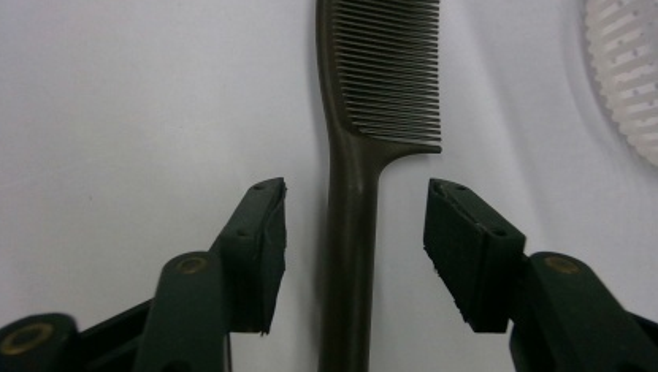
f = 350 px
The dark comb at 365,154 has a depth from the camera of 13.0 cm.
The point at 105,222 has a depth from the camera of 12.8 cm.
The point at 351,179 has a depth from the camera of 12.8 cm.
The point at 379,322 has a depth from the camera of 14.0 cm.
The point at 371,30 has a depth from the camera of 13.9 cm.
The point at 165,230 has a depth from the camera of 13.1 cm.
